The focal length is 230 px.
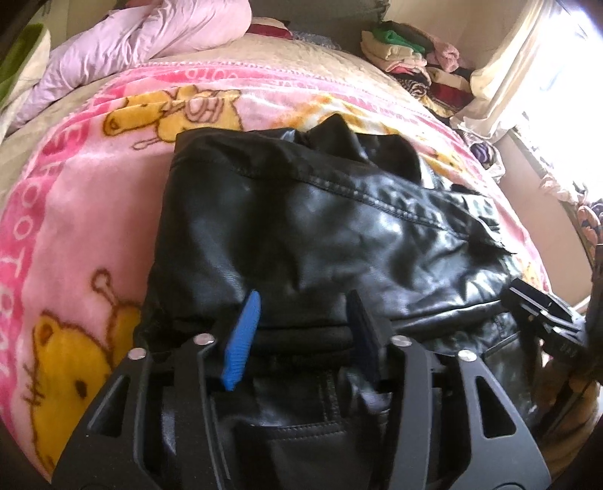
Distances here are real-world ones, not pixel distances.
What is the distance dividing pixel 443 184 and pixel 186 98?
0.430 meters

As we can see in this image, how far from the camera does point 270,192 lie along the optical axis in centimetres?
15.4

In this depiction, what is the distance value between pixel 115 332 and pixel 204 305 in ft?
0.245

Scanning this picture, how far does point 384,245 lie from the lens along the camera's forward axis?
0.559ft

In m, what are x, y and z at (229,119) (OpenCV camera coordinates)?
(-0.095, -0.161, 0.270)

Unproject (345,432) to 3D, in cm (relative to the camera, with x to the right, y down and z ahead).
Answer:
(2.5, 11.0, 9.8)

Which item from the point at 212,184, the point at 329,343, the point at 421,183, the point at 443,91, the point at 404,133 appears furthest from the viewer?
the point at 443,91

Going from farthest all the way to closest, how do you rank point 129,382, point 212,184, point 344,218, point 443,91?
point 443,91, point 344,218, point 212,184, point 129,382

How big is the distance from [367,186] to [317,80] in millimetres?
443

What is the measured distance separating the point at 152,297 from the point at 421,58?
71.60 inches

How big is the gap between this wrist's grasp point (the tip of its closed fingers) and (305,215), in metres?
0.056

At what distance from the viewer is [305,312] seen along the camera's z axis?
12.0cm

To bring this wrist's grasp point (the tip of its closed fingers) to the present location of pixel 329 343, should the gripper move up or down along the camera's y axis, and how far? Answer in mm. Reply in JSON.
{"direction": "down", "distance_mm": 22}

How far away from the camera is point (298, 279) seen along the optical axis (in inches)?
5.12

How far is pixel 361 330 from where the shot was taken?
3.44 inches

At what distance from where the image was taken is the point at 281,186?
6.23 inches

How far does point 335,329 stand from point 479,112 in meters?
1.981

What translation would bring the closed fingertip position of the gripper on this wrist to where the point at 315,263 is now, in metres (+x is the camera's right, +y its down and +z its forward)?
(0.009, -0.021, 0.009)

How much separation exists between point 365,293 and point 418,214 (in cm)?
11.3

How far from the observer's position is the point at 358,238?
0.536ft

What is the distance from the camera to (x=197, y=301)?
0.345 feet

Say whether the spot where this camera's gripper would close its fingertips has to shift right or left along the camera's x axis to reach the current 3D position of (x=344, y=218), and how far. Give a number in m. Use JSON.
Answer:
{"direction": "right", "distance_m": 0.031}

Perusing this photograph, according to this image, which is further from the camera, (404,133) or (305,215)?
(404,133)

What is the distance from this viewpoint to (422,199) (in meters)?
0.217

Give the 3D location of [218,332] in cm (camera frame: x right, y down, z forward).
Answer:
(-3.2, 3.5, 8.1)

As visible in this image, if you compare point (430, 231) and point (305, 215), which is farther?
point (430, 231)

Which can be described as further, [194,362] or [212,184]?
[212,184]
